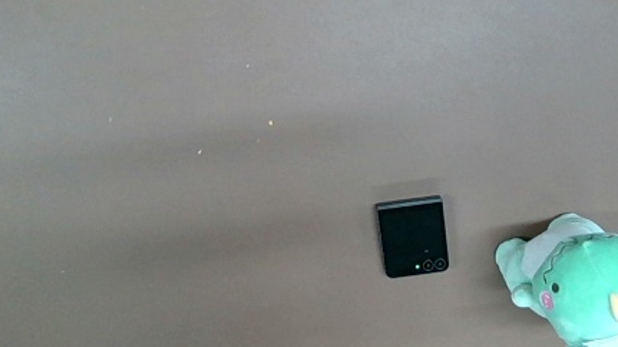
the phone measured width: 0.071 m.
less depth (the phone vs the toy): The toy.
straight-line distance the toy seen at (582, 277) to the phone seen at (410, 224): 0.198 m.
